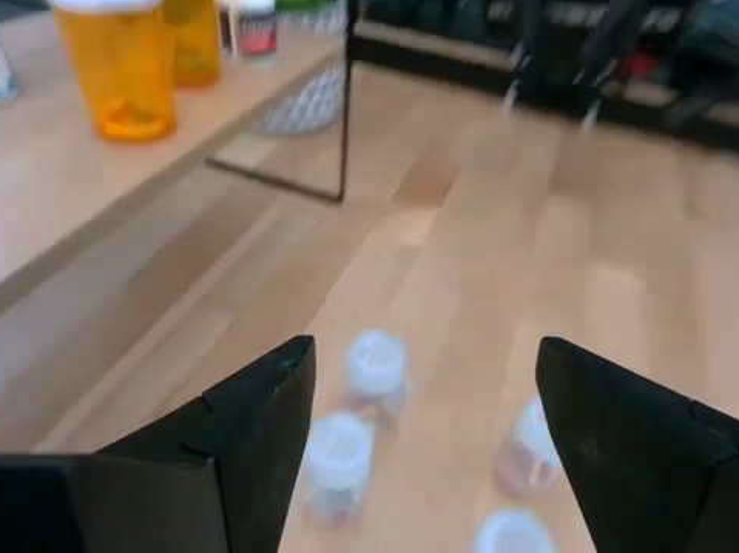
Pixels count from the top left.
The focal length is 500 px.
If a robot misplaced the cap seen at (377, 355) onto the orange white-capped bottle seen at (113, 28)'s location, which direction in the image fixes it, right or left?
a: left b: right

b

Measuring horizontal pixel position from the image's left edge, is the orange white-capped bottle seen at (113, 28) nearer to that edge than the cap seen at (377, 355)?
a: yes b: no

a

